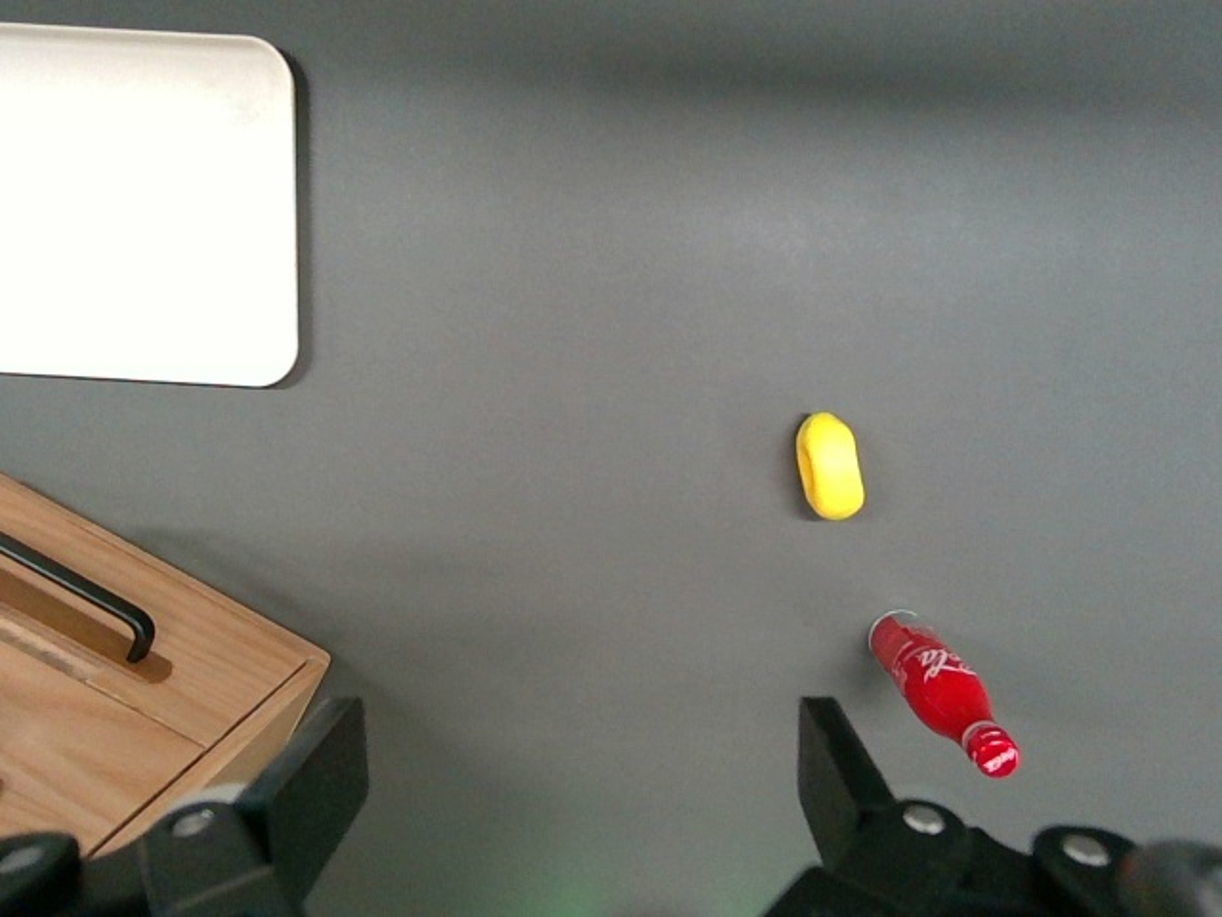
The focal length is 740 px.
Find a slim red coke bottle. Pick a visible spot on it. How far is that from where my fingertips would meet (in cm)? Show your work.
Where the fingertips would meet: pixel (573, 712), depth ≈ 15.5 cm
Slim red coke bottle: pixel (944, 692), depth ≈ 50.4 cm
Ahead = object depth − fingertip depth = 50.4 − 15.5 = 34.9 cm
Right of the fingertips ≈ 23.3 cm
Down from the fingertips ≈ 10.7 cm
Total distance = √(ahead² + right² + down²) = √(34.9² + 23.3² + 10.7²) = 43.3 cm
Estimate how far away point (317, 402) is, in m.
0.604
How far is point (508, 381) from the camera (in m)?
0.599
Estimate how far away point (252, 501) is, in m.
0.618
